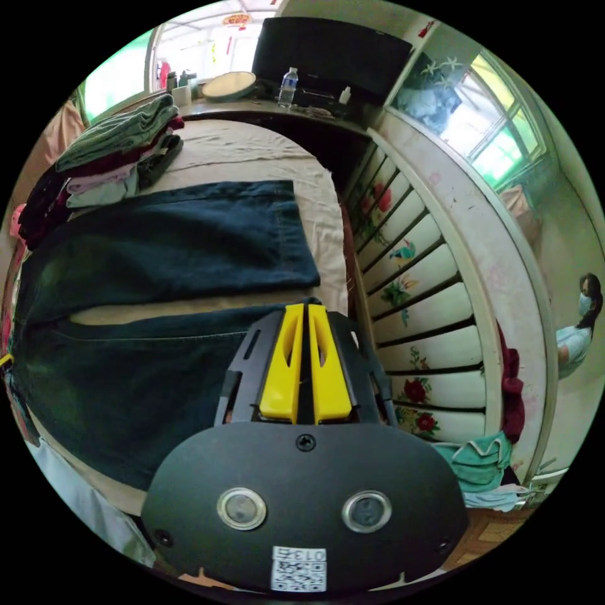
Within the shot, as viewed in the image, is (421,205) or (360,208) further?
(360,208)

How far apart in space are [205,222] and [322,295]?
0.243m

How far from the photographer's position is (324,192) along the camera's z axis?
0.387 meters

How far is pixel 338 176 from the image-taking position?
95.7cm

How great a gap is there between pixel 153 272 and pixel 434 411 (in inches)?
33.27

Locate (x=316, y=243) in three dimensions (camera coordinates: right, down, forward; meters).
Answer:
(0.022, -0.121, 0.323)

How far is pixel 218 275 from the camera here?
248 mm

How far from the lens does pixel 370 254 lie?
33.76 inches

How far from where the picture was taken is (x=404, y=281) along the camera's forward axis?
639 millimetres

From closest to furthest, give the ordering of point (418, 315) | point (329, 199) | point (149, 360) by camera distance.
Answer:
point (149, 360)
point (329, 199)
point (418, 315)

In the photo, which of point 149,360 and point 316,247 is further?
point 316,247

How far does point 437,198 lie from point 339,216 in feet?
1.445

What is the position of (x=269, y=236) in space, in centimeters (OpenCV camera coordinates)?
(-6.1, -12.4, 29.0)

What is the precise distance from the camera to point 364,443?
0.044 meters

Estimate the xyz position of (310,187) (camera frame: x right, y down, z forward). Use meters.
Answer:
(0.015, -0.298, 0.381)

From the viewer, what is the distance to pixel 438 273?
47.8cm

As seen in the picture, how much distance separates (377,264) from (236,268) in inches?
28.69

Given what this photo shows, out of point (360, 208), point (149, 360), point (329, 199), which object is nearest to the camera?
point (149, 360)

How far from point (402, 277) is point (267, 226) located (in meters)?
0.584

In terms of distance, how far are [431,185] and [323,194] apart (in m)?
0.512

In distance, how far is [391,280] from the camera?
718 millimetres

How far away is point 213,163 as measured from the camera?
0.341 metres

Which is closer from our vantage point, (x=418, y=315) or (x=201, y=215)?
(x=201, y=215)
